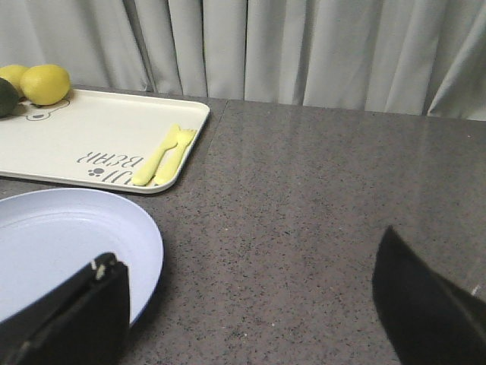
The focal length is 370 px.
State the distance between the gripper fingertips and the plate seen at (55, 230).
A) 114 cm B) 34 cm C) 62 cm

B

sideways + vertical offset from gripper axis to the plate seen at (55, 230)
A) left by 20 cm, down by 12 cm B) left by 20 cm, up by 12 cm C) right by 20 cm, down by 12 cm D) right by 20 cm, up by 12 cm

A

